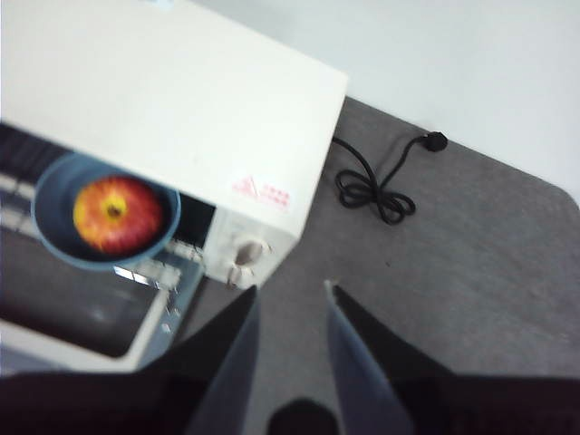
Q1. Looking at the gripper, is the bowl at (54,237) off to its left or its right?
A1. left

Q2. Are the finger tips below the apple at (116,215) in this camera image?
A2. yes

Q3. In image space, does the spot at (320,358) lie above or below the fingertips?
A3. below

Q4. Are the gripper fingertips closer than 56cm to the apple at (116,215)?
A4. yes

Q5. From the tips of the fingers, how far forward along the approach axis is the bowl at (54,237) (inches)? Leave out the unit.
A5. 8.1

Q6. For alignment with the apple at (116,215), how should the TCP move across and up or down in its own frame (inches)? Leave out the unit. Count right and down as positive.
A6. [-6.1, 2.2]

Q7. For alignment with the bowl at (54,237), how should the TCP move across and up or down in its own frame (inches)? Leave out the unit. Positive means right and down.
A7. [-8.1, 2.8]

